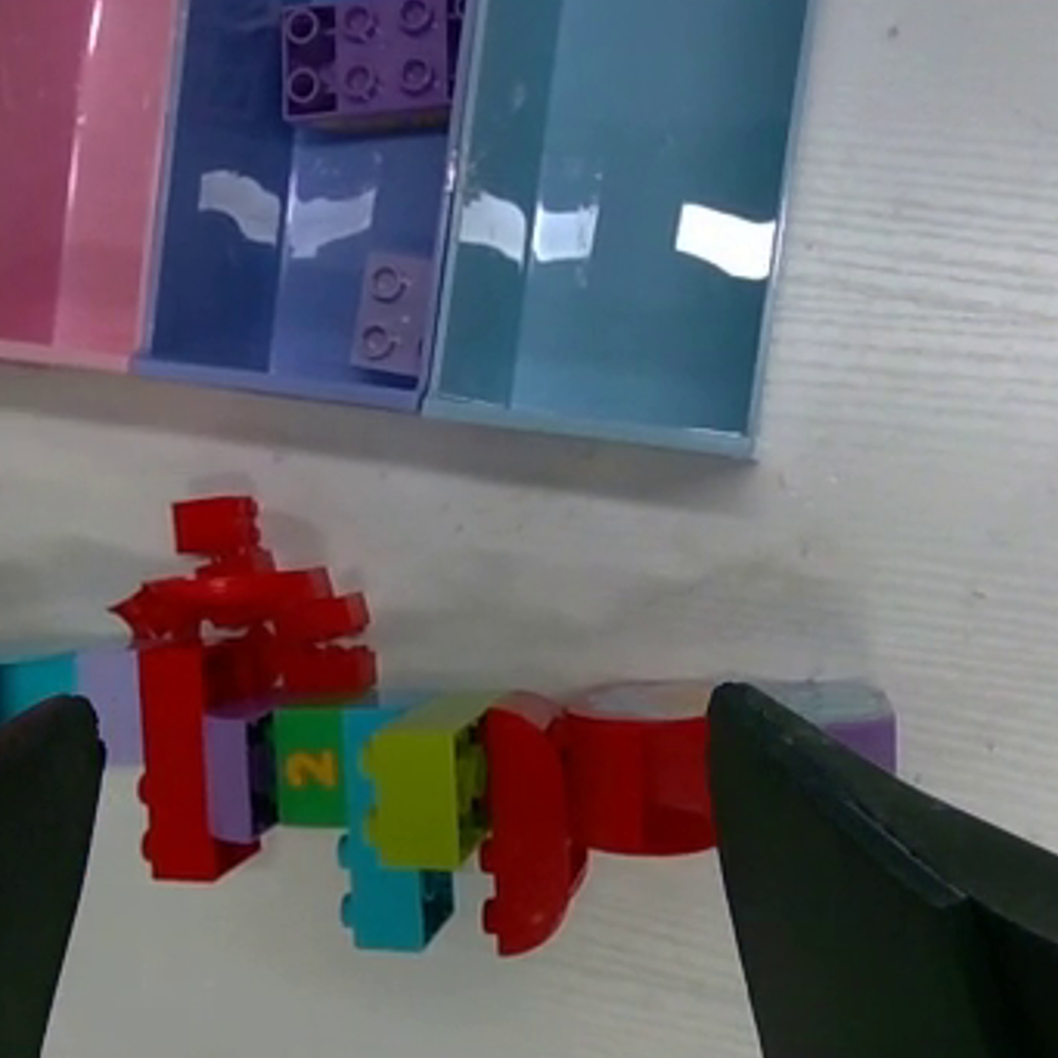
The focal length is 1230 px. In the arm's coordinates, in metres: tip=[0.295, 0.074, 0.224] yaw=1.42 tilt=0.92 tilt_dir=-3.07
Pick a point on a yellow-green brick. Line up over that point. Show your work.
Yellow-green brick: at (426, 758)
Spot straight below the gripper: (626, 632)
Error right in the picture ~ -0.035 m
Error up in the picture ~ -0.024 m
Picture right, in the arm's axes = (cos(yaw), sin(yaw)) = (cos(1.42), sin(1.42)) = (0.150, 0.989)
Picture up, in the arm's axes = (-sin(yaw), cos(yaw)) = (-0.989, 0.150)
Move = error right * picture right + error up * picture up = -0.035 * (0.150, 0.989) + (-0.024) * (-0.989, 0.150) = (0.018, -0.038) m
Goal = tip + move = (0.295, 0.074) + (0.018, -0.038) = (0.313, 0.036) m
Length of the move = sqrt(0.018**2 + (-0.038)**2) = 0.042 m
Lined up before the move (within 0.02 m)? 0.042 >= 0.02, so no
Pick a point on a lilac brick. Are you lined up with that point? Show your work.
Lilac brick: at (392, 318)
Spot straight below the gripper: (626, 632)
Error right in the picture ~ -0.059 m
Error up in the picture ~ 0.086 m
Picture right, in the arm's axes = (cos(yaw), sin(yaw)) = (cos(1.42), sin(1.42)) = (0.150, 0.989)
Picture up, in the arm's axes = (-sin(yaw), cos(yaw)) = (-0.989, 0.150)
Move = error right * picture right + error up * picture up = -0.059 * (0.150, 0.989) + 0.086 * (-0.989, 0.150) = (-0.094, -0.045) m
Goal = tip + move = (0.295, 0.074) + (-0.094, -0.045) = (0.201, 0.029) m
Length of the move = sqrt((-0.094)**2 + (-0.045)**2) = 0.104 m
Lined up (within 0.02 m)? 0.104 >= 0.02, so no
